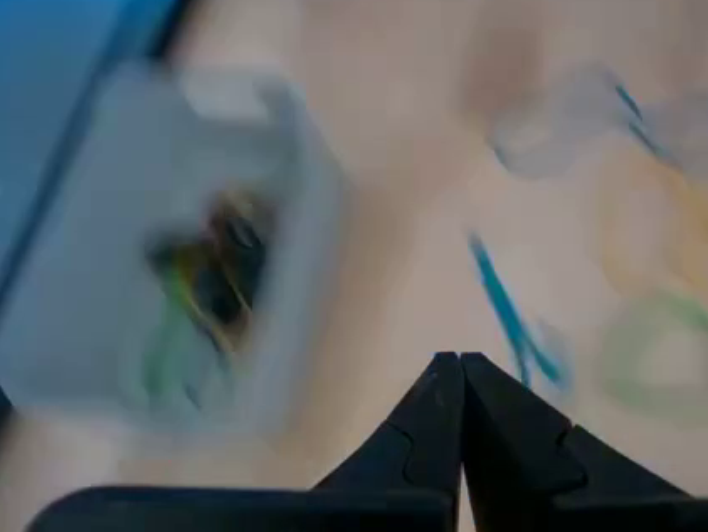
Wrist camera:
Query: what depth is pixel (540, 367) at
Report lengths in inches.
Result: 10.7 inches
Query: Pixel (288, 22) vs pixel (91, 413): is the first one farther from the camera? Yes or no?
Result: yes
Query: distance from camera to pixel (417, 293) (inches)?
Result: 12.2 inches
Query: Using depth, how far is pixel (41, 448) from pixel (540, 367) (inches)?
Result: 12.6 inches
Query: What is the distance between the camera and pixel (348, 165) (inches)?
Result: 14.0 inches
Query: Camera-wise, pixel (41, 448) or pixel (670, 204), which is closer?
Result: pixel (670, 204)
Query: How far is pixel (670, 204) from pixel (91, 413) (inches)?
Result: 12.4 inches
